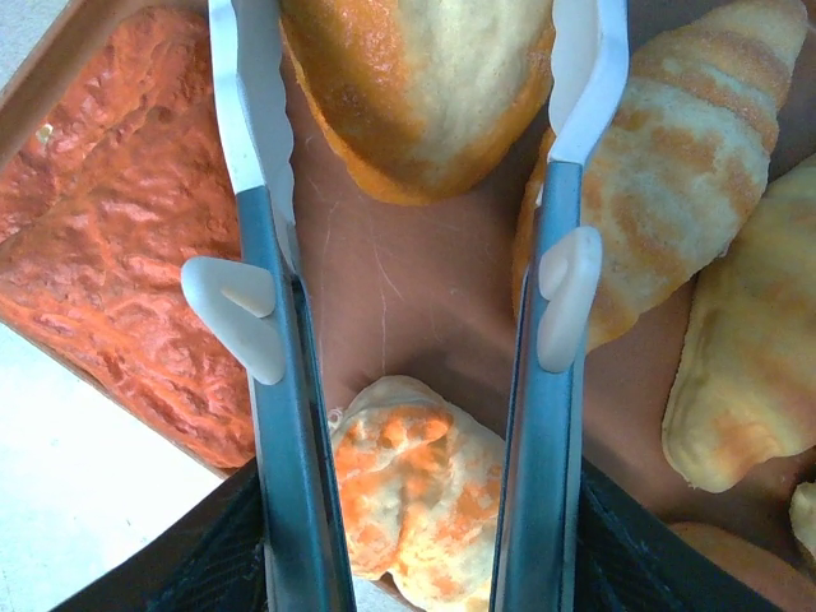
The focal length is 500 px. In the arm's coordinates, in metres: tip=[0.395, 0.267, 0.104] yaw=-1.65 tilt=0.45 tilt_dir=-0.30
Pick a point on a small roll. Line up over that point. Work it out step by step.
Small roll: at (421, 497)
Where the gripper would land: (399, 408)
Offset right in the image ≈ 0.006 m
Offset up in the image ≈ -0.026 m
Image right, in the arm's axes = (cos(yaw), sin(yaw)) = (cos(-1.65), sin(-1.65)) = (-0.079, -0.997)
Image up, in the arm's axes = (-sin(yaw), cos(yaw)) = (0.997, -0.079)
Move = offset right · image right + offset up · image up = 0.006 · (-0.079, -0.997) + (-0.026) · (0.997, -0.079) = (-0.026, -0.004) m
New position = tip + move = (0.395, 0.267) + (-0.026, -0.004) = (0.369, 0.263) m
Length of the move = √((-0.026)² + (-0.004)²) = 0.026 m
Lined up before the move (within 0.02 m)? 0.026 ≥ 0.02, so no
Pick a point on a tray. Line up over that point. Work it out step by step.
Tray: at (408, 281)
Where the gripper would land: (399, 408)
Offset right in the image ≈ 0.006 m
Offset up in the image ≈ 0.038 m
Image right, in the arm's axes = (cos(yaw), sin(yaw)) = (cos(-1.65), sin(-1.65)) = (-0.079, -0.997)
Image up, in the arm's axes = (-sin(yaw), cos(yaw)) = (0.997, -0.079)
Move = offset right · image right + offset up · image up = 0.006 · (-0.079, -0.997) + 0.038 · (0.997, -0.079) = (0.037, -0.009) m
New position = tip + move = (0.395, 0.267) + (0.037, -0.009) = (0.432, 0.258) m
Length of the move = √(0.037² + (-0.009)²) = 0.038 m
Lined up before the move (within 0.02 m)? 0.038 ≥ 0.02, so no
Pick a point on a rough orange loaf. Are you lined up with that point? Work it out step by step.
Rough orange loaf: at (116, 230)
Where the gripper would land: (399, 408)
Offset right in the image ≈ -0.074 m
Offset up in the image ≈ 0.052 m
Image right, in the arm's axes = (cos(yaw), sin(yaw)) = (cos(-1.65), sin(-1.65)) = (-0.079, -0.997)
Image up, in the arm's axes = (-sin(yaw), cos(yaw)) = (0.997, -0.079)
Move = offset right · image right + offset up · image up = -0.074 · (-0.079, -0.997) + 0.052 · (0.997, -0.079) = (0.058, 0.070) m
New position = tip + move = (0.395, 0.267) + (0.058, 0.070) = (0.453, 0.337) m
Length of the move = √(0.058² + 0.070²) = 0.091 m
Lined up (within 0.02 m)? 0.091 ≥ 0.02, so no
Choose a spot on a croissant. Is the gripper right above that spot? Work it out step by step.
Croissant: at (676, 166)
Where the gripper would land: (399, 408)
Offset right in the image ≈ 0.078 m
Offset up in the image ≈ 0.068 m
Image right, in the arm's axes = (cos(yaw), sin(yaw)) = (cos(-1.65), sin(-1.65)) = (-0.079, -0.997)
Image up, in the arm's axes = (-sin(yaw), cos(yaw)) = (0.997, -0.079)
Move = offset right · image right + offset up · image up = 0.078 · (-0.079, -0.997) + 0.068 · (0.997, -0.079) = (0.062, -0.083) m
New position = tip + move = (0.395, 0.267) + (0.062, -0.083) = (0.457, 0.184) m
Length of the move = √(0.062² + (-0.083)²) = 0.104 m
Lined up (within 0.02 m)? 0.104 ≥ 0.02, so no
